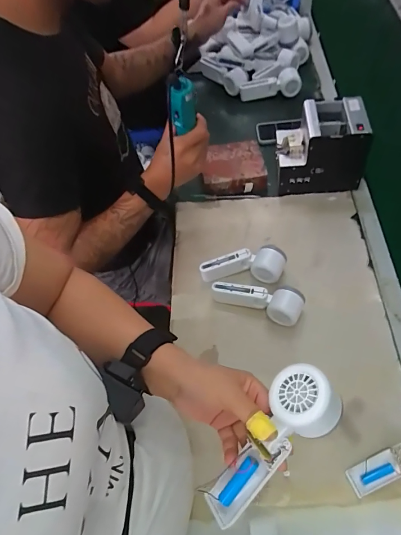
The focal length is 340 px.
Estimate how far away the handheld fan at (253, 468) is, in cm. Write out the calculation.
Opposite edges: (205, 499), (329, 381)
True span ≈ 16.0 cm
Apparent span = √((329 - 205)² + (499 - 381)²) = 171 px
Distance = focal length · true span / apparent span = 340 · 16.0 / 171 = 31.8 cm
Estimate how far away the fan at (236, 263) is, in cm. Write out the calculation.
Opposite edges: (200, 264), (285, 264)
True span ≈ 16.7 cm
Apparent span = 285 - 200 = 85 px
Distance = focal length · true span / apparent span = 340 · 16.7 / 85 = 66.8 cm
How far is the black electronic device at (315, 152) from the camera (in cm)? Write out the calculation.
Opposite edges: (257, 137), (372, 137)
True span ≈ 25.3 cm
Apparent span = 372 - 257 = 115 px
Distance = focal length · true span / apparent span = 340 · 25.3 / 115 = 74.8 cm
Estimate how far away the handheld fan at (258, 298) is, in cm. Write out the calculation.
Opposite edges: (213, 283), (302, 313)
True span ≈ 17.4 cm
Apparent span = √((302 - 213)² + (313 - 283)²) = 94 px
Distance = focal length · true span / apparent span = 340 · 17.4 / 94 = 62.9 cm
